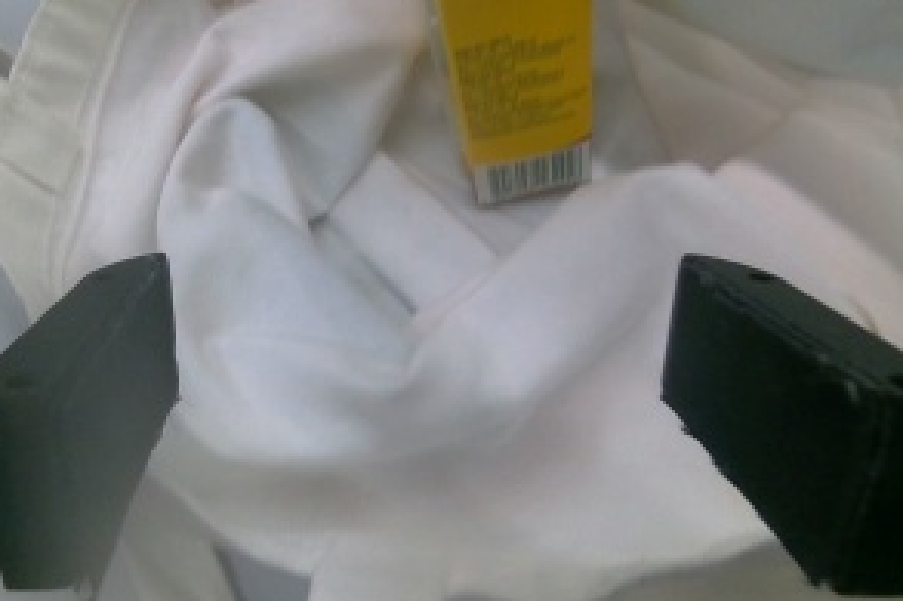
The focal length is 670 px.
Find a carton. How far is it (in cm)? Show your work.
Position in the image: (516, 32)
Opposite edges: (439, 41), (590, 41)
Apparent size = 590 − 439 = 151 px
Real size ≈ 4.3 cm
Distance from the camera = focal length × real size / apparent size = 670 × 4.3 / 151 = 19.1 cm
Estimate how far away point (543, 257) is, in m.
0.175
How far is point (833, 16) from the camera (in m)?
0.177
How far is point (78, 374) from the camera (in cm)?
7.0
